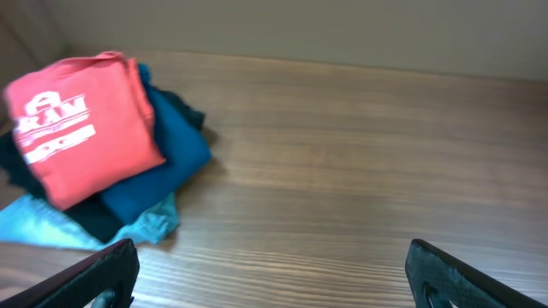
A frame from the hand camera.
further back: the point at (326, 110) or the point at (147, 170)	the point at (326, 110)
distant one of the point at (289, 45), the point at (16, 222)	the point at (289, 45)
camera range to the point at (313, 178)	528 mm
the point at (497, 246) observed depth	469 mm
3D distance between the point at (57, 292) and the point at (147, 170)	379 mm
